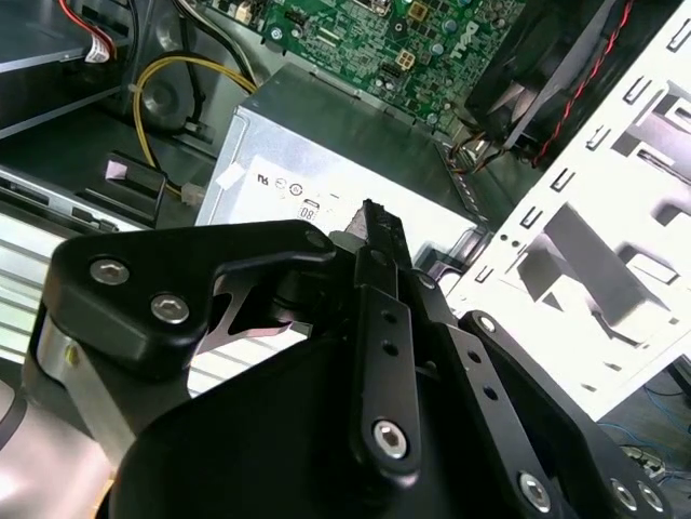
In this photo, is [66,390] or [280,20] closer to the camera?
[66,390]

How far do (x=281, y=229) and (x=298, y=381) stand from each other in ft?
0.155

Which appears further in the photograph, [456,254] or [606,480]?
[456,254]

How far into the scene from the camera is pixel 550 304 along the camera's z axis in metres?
0.413

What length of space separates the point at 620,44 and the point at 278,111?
15.3cm

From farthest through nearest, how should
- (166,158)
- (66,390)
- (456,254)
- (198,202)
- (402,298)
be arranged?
(166,158)
(198,202)
(456,254)
(402,298)
(66,390)

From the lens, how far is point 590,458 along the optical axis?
0.082 m

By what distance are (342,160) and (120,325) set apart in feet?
0.506

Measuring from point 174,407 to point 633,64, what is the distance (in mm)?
199

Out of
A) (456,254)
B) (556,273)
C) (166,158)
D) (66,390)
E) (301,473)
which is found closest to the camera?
(301,473)

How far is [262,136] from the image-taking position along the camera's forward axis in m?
0.203

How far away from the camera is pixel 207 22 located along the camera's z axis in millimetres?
304

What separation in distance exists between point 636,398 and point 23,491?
6.492 ft

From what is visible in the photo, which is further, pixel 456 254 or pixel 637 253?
pixel 637 253

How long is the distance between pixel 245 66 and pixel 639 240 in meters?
0.376

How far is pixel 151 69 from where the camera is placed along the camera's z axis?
0.284 metres

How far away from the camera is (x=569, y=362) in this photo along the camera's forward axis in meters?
0.485

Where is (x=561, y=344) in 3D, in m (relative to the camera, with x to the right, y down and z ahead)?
(0.242, 0.098, 0.472)

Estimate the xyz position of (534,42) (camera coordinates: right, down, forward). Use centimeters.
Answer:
(9.7, -10.9, 21.6)

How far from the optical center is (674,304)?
437 mm

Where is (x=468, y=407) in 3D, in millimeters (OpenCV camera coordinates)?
(23, 28, 80)

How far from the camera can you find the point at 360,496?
2.43 inches

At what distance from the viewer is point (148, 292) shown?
0.252 feet
